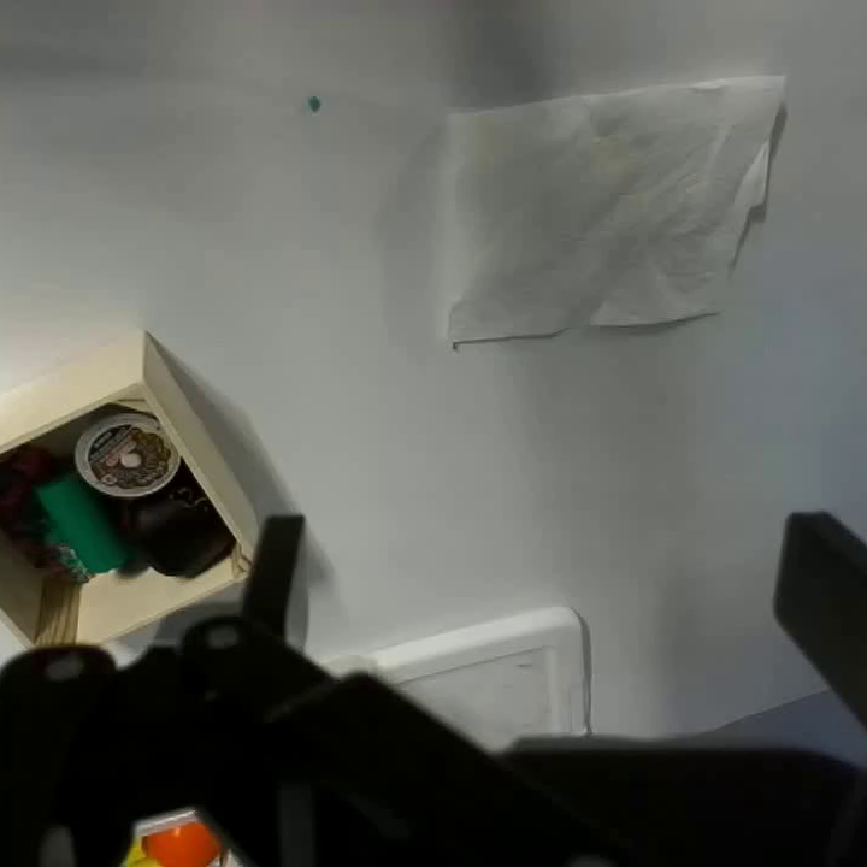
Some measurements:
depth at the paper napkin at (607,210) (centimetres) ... 48
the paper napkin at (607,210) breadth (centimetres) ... 13
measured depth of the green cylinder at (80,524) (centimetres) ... 47
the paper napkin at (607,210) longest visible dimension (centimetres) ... 19
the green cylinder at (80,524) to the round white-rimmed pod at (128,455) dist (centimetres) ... 6
